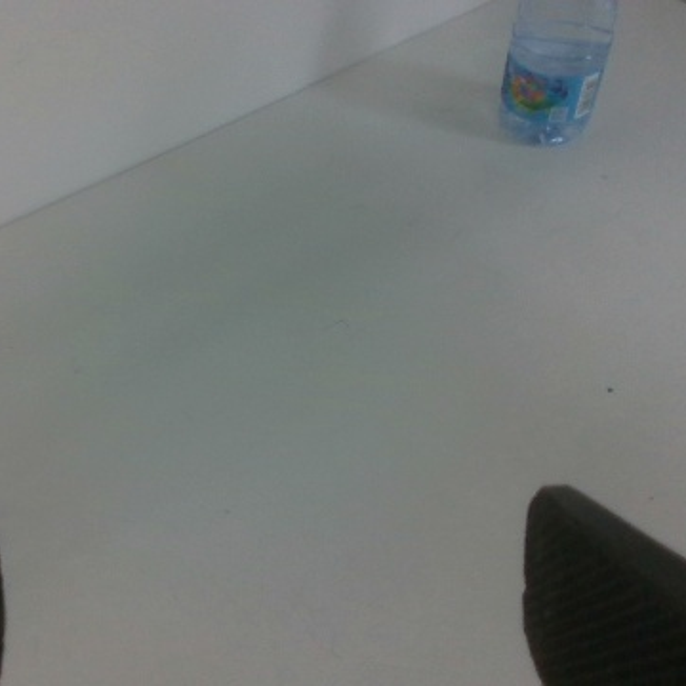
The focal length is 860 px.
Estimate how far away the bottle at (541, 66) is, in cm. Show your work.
Real span ≈ 6.5 cm
Endpoints: (505, 59), (602, 78)
Span in the image = √((602 − 505)² + (78 − 59)²) = 99 px
Depth = focal length × real span / span in the image = 860 × 6.5 / 99 = 56.5 cm
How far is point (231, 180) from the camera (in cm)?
63.1
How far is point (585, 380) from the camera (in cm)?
48.4
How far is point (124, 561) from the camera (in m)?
0.44
